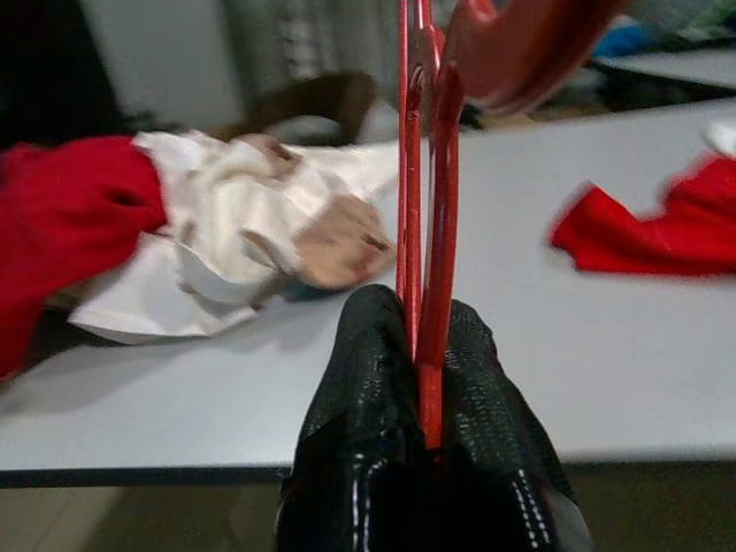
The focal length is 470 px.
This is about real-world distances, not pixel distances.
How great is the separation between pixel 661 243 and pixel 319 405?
360mm

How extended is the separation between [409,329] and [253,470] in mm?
201

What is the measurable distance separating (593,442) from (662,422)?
0.118ft

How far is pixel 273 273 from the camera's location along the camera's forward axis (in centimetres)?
35.1

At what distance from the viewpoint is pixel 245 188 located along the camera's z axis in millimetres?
387

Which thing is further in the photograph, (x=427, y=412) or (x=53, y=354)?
(x=53, y=354)

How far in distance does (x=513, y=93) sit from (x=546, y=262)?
1.088ft

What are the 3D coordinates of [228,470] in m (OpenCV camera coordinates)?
(-0.074, 0.104, 0.241)

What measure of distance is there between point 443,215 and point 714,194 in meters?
0.433

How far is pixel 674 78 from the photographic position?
949 millimetres

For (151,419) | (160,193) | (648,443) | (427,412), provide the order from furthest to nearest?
(160,193)
(151,419)
(648,443)
(427,412)

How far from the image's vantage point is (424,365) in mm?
65

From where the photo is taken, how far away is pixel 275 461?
23.9cm

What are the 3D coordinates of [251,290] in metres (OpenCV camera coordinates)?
(-0.090, 0.013, 0.351)

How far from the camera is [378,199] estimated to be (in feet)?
1.816

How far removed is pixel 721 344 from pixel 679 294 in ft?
0.170

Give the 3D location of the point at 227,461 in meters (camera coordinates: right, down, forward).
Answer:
(-0.076, 0.100, 0.243)

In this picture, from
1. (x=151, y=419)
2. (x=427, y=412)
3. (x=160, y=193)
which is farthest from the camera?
(x=160, y=193)

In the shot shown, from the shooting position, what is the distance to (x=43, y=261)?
314mm

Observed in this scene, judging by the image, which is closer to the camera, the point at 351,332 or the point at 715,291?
the point at 351,332

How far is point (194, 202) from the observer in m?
0.371

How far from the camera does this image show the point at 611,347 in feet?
0.886

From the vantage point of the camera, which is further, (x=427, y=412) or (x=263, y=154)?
(x=263, y=154)
